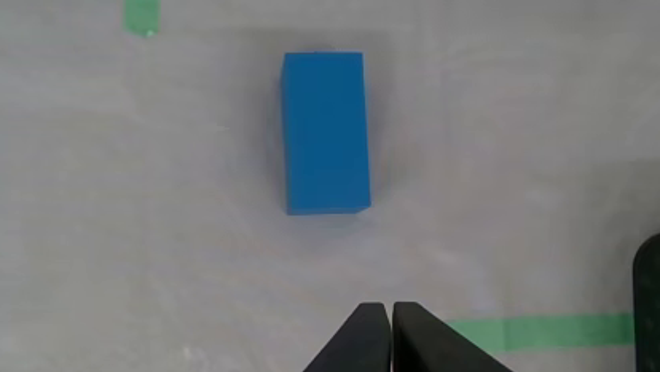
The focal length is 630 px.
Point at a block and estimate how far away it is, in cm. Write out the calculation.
Position in the image: (322, 83)
Edge pixels: (320, 53), (329, 212)
Size in pixels = √((329 − 320)² + (212 − 53)²) = 159 px
Physical size ≈ 7.9 cm
Depth = focal length × physical size ÷ size in pixels = 630 × 7.9 ÷ 159 = 31.3 cm
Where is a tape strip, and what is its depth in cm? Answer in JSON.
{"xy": [581, 331], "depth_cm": 36.4}
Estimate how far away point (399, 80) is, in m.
0.355
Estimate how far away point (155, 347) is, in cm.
33.0
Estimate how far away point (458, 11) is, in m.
0.363
